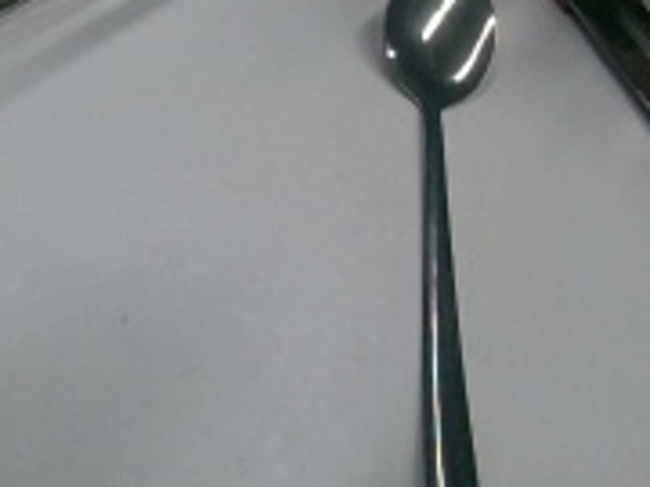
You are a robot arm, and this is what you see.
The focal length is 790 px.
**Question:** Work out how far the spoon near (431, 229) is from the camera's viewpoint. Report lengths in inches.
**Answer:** 8.1

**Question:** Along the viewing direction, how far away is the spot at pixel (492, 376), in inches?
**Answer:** 7.1

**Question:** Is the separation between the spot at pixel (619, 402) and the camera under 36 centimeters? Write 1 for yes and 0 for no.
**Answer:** 1

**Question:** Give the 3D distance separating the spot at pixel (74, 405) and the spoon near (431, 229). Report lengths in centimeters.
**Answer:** 10.2

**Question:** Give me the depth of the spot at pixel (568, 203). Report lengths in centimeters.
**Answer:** 23.0

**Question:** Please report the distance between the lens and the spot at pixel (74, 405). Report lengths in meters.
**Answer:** 0.147

